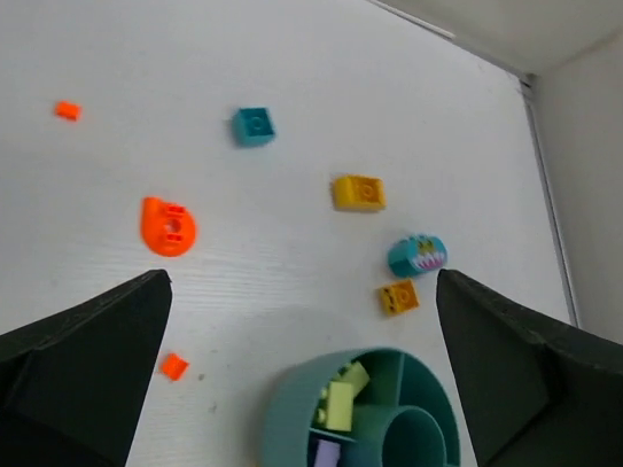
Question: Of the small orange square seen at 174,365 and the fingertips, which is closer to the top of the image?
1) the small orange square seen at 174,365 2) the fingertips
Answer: 2) the fingertips

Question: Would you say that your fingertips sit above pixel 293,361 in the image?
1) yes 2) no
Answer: 1) yes

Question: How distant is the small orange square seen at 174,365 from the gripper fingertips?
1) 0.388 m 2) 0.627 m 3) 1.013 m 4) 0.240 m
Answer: 4) 0.240 m

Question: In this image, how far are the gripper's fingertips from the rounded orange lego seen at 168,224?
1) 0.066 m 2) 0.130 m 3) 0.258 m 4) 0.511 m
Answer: 3) 0.258 m

